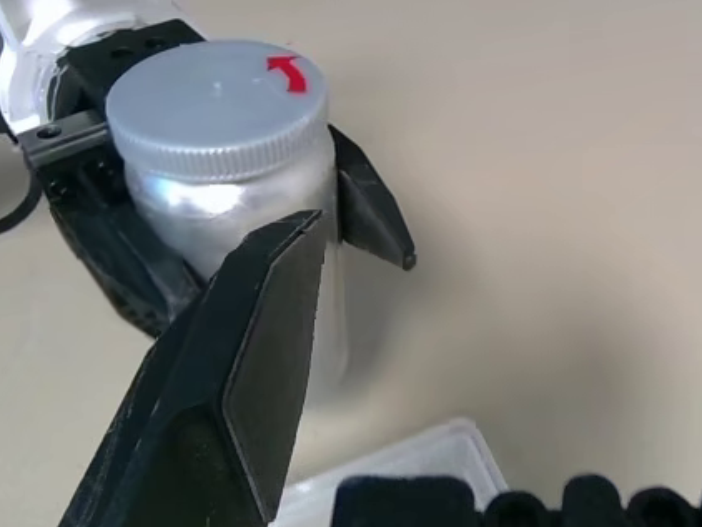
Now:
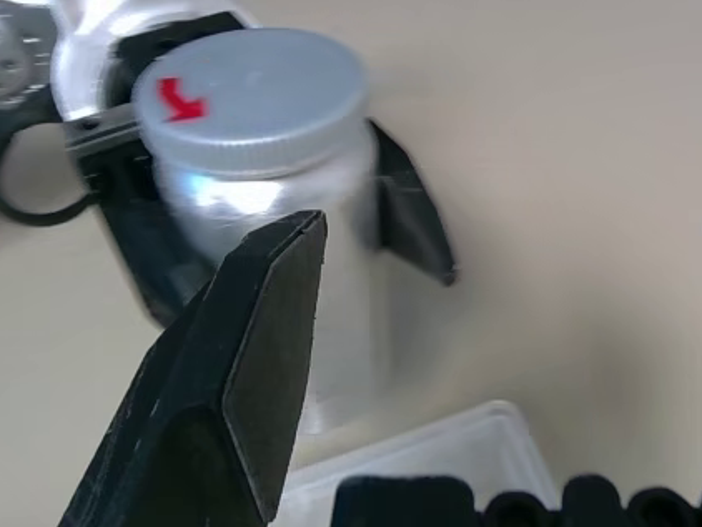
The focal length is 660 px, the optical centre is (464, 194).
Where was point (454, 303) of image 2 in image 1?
[419, 310]
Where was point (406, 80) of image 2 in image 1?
[363, 88]
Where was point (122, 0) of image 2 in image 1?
[67, 10]
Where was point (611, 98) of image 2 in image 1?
[568, 102]
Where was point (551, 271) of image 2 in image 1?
[515, 275]
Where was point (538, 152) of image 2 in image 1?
[498, 156]
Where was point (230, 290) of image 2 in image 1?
on the gripper
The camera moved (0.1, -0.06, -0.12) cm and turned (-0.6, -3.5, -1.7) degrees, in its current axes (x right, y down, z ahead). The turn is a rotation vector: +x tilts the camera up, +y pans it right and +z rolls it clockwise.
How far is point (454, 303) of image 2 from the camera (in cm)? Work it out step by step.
Same point in image 1: (419, 310)
Lens distortion: small
With the camera's turn undone = (419, 310) rotated by (0.6, 3.5, 1.7) degrees = (456, 302)
Parallax in x = 456 - 454 = 2 px, too small to triangulate
Depth by eye ≈ 32.2 cm
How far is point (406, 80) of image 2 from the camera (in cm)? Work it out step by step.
Same point in image 1: (363, 88)
Lens distortion: small
With the camera's turn undone = (363, 88) rotated by (0.6, 3.5, 1.7) degrees = (407, 79)
Parallax in x = 407 - 406 = 1 px, too small to triangulate
Depth by eye ≈ 46.8 cm
